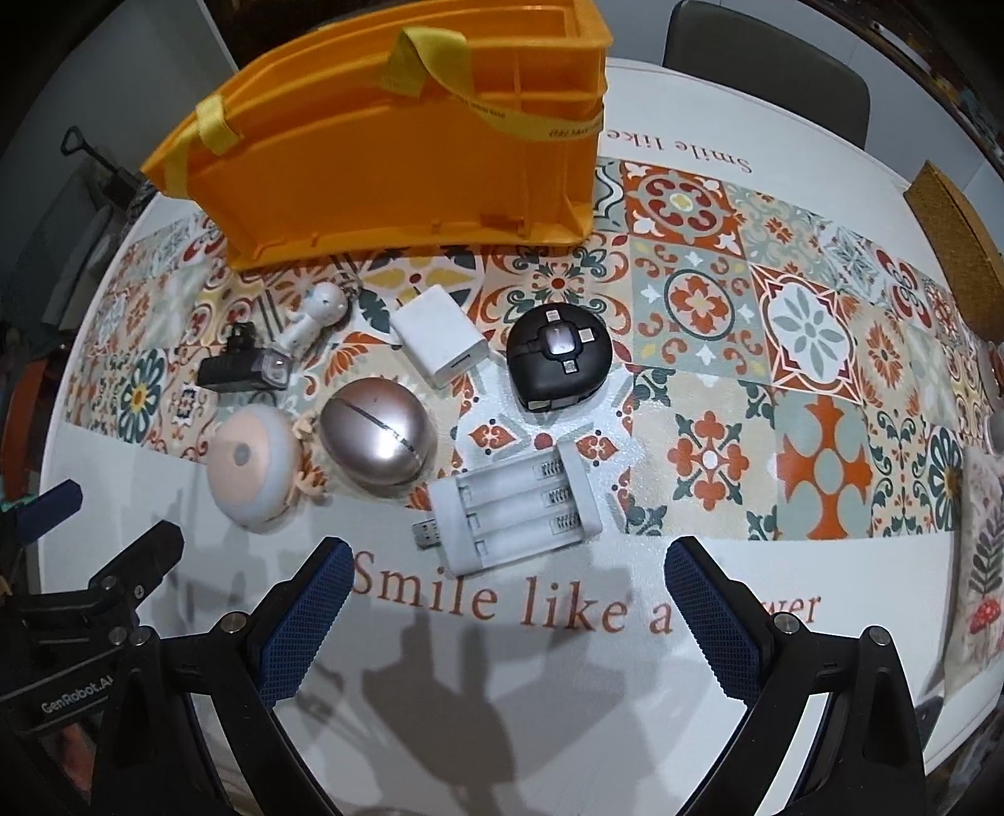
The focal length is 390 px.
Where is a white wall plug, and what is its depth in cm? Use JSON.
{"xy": [438, 342], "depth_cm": 19.5}
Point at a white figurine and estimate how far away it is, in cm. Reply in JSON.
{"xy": [316, 313], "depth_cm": 20.5}
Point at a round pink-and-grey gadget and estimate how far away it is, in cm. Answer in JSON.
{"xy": [250, 464], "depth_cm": 17.4}
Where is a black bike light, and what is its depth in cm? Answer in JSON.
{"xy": [241, 368], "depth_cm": 19.6}
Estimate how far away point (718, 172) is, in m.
0.253
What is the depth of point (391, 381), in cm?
19.1
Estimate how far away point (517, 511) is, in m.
0.186
